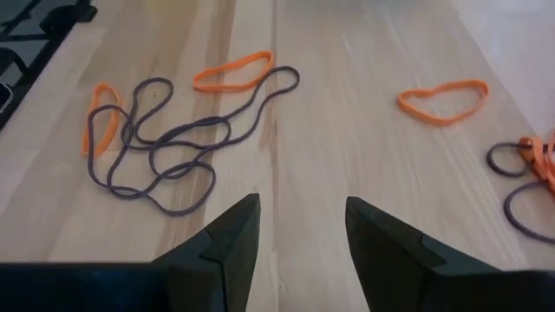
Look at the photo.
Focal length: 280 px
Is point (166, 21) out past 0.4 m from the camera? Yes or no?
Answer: no
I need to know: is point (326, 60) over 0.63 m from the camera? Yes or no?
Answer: no
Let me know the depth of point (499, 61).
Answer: about 0.243 m
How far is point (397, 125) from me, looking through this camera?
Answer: about 0.210 m
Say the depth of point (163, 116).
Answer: about 0.228 m
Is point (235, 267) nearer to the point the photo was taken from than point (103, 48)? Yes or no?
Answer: yes
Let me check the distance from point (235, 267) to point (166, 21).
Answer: about 0.319 m
